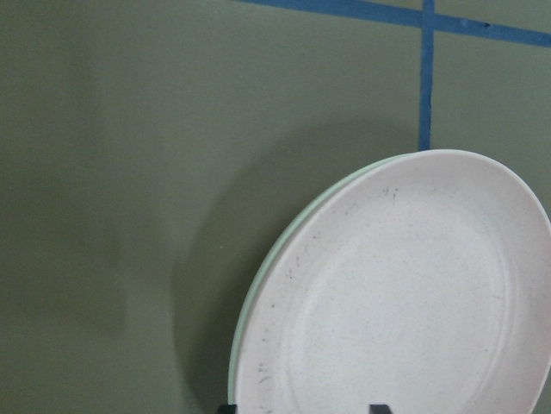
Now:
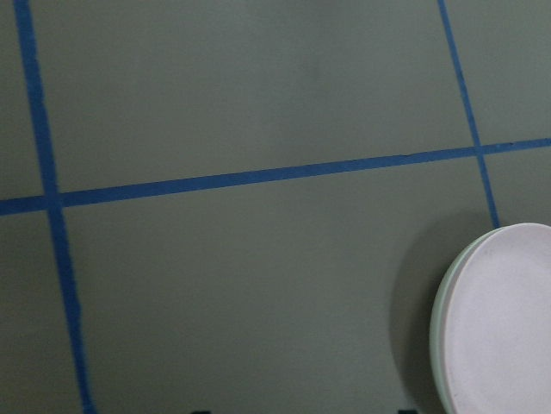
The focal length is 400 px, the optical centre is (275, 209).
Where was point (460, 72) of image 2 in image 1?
out of view
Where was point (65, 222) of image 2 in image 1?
out of view
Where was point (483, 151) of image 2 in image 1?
[435, 24]
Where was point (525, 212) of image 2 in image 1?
[478, 142]
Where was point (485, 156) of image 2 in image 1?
[436, 33]
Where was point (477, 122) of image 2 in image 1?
out of view
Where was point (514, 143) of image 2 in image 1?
[491, 26]
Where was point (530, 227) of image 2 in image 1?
[473, 161]
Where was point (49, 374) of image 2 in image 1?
out of view
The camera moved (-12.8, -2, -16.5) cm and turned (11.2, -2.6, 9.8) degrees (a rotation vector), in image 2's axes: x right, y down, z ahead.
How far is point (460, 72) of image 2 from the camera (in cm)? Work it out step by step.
Match in image 1: out of view, so can't triangulate
Estimated depth ≈ 43.3 cm
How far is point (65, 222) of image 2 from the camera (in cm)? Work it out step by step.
Match in image 1: out of view, so can't triangulate
Estimated depth ≈ 27.4 cm
